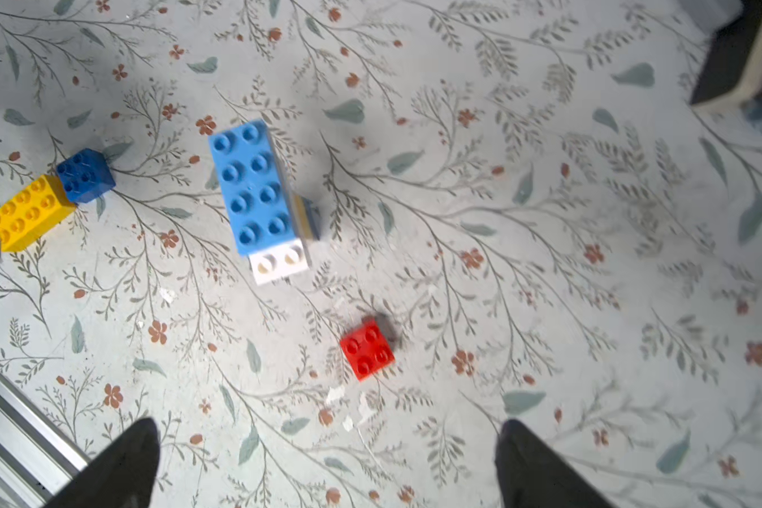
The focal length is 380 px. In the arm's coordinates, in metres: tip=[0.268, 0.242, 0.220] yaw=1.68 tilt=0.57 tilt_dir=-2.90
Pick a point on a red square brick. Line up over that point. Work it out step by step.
Red square brick: at (366, 348)
Going straight down, the gripper lands at: (355, 319)
Gap right in the picture ≈ 0.009 m
Gap up in the picture ≈ -0.017 m
Picture right, in the arm's axes = (cos(yaw), sin(yaw)) = (cos(1.68), sin(1.68)) = (-0.109, 0.994)
Picture up, in the arm's axes = (-sin(yaw), cos(yaw)) = (-0.994, -0.109)
Move = gap right · picture right + gap up · picture up = 0.009 · (-0.109, 0.994) + (-0.017) · (-0.994, -0.109) = (0.016, 0.011) m
Target = tip + move = (0.268, 0.242) + (0.016, 0.011) = (0.284, 0.253) m
Length of the move = √(0.016² + 0.011²) = 0.019 m
Lined up before the move (within 0.02 m)? 0.019 < 0.02, so yes
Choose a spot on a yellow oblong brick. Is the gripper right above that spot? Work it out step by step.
Yellow oblong brick: at (29, 211)
Going straight down, the gripper lands at: (355, 319)
Gap right in the picture ≈ -0.270 m
Gap up in the picture ≈ 0.079 m
Picture right, in the arm's axes = (cos(yaw), sin(yaw)) = (cos(1.68), sin(1.68)) = (-0.109, 0.994)
Picture up, in the arm's axes = (-sin(yaw), cos(yaw)) = (-0.994, -0.109)
Move = gap right · picture right + gap up · picture up = -0.270 · (-0.109, 0.994) + 0.079 · (-0.994, -0.109) = (-0.049, -0.277) m
Target = tip + move = (0.268, 0.242) + (-0.049, -0.277) = (0.219, -0.035) m
Length of the move = √((-0.049)² + (-0.277)²) = 0.281 m
Lined up (within 0.02 m)? 0.281 ≥ 0.02, so no
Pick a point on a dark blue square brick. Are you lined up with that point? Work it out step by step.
Dark blue square brick: at (85, 174)
Going straight down, the gripper lands at: (355, 319)
Gap right in the picture ≈ -0.223 m
Gap up in the picture ≈ 0.108 m
Picture right, in the arm's axes = (cos(yaw), sin(yaw)) = (cos(1.68), sin(1.68)) = (-0.109, 0.994)
Picture up, in the arm's axes = (-sin(yaw), cos(yaw)) = (-0.994, -0.109)
Move = gap right · picture right + gap up · picture up = -0.223 · (-0.109, 0.994) + 0.108 · (-0.994, -0.109) = (-0.083, -0.233) m
Target = tip + move = (0.268, 0.242) + (-0.083, -0.233) = (0.185, 0.009) m
Length of the move = √((-0.083)² + (-0.233)²) = 0.247 m
Lined up (within 0.02 m)? 0.247 ≥ 0.02, so no
